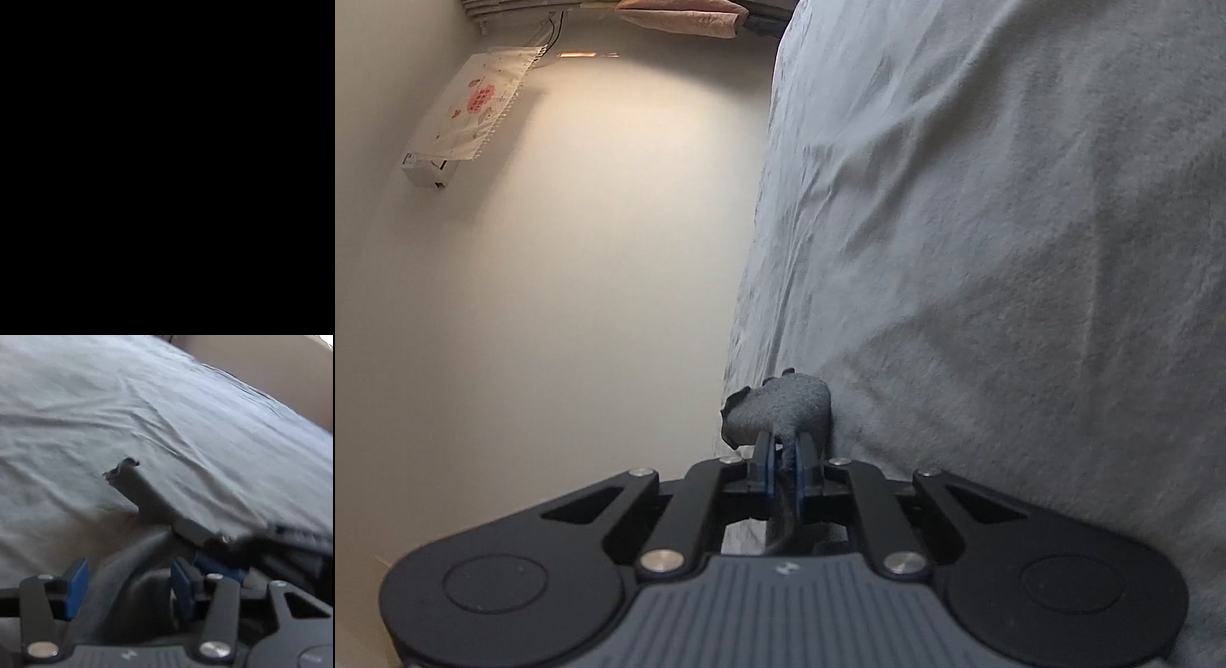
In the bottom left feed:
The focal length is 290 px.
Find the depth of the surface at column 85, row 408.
Maybe 37.6 centimeters.
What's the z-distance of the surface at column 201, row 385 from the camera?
I'd say 78.6 centimeters.
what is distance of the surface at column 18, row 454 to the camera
Looks like 24.6 centimeters.
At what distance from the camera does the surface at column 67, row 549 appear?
19.1 centimeters, roughly.
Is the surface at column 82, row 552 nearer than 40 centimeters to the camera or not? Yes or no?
yes
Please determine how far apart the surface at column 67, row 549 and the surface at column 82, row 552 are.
approx 1.1 centimeters
